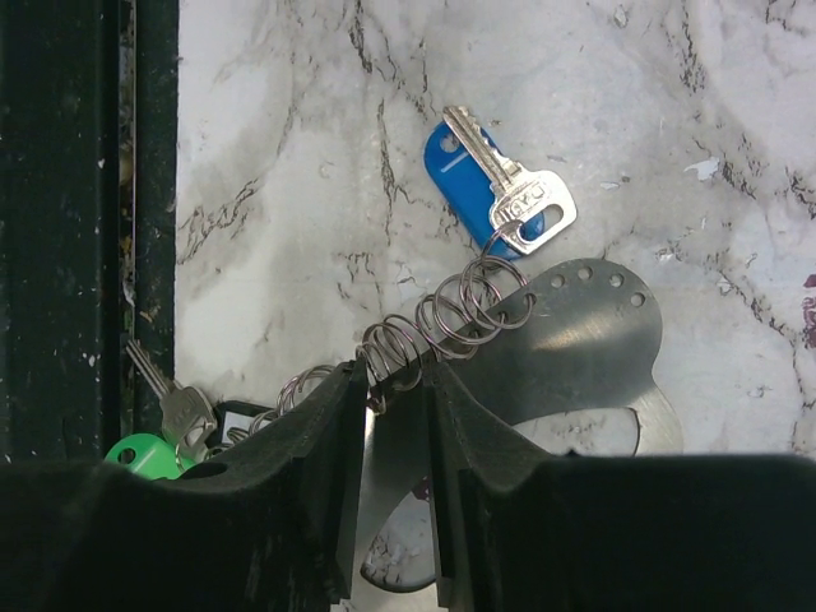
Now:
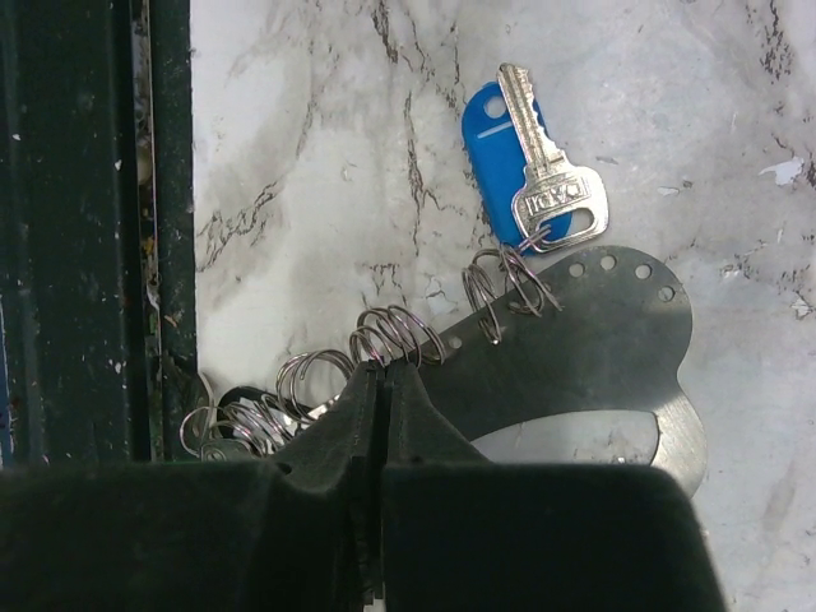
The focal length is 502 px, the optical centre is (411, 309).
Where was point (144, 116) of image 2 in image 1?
[127, 122]
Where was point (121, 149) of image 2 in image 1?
[105, 149]
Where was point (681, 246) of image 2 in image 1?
[622, 233]
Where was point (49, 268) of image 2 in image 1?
[24, 263]
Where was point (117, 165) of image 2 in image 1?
[101, 163]
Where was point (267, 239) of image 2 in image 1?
[247, 231]
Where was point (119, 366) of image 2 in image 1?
[93, 359]
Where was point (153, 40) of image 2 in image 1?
[139, 51]
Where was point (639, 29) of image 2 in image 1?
[580, 49]
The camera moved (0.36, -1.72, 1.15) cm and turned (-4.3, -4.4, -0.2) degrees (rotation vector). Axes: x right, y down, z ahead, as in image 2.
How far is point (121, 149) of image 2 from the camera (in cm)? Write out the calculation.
Match in image 1: (105, 149)
Lens distortion: small
Corrected for the turn = (105, 149) rotated by (4.3, 4.4, 0.2) degrees = (149, 113)
Disparity in y = 113 - 149 = -36 px
Pixels from centre = 113 - 309 = -196 px
Depth = (focal length * move down - pixels from centre * move ahead) / disparity = (502 * (-1.72) - (-196) * 1.15) / (-36) = (-863.44 - (-225.4)) / (-36) = -638.04 / (-36) = 17.7 cm
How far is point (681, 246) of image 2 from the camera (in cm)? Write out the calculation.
Match in image 1: (622, 233)
Lens distortion: small
Corrected for the turn = (622, 233) rotated by (4.3, 4.4, 0.2) degrees = (673, 191)
Disparity in y = 191 - 246 = -55 px
Pixels from centre = 191 - 309 = -118 px
Depth = (focal length * move down - pixels from centre * move ahead) / disparity = (502 * (-1.72) - (-118) * 1.15) / (-55) = (-863.44 - (-135.7)) / (-55) = -727.74 / (-55) = 13.2 cm
